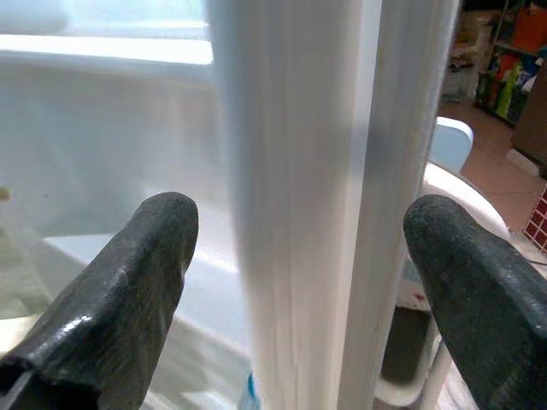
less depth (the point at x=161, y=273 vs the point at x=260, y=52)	The point at x=161, y=273
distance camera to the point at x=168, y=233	3 in
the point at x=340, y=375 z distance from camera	11 in
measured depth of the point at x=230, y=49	4 in
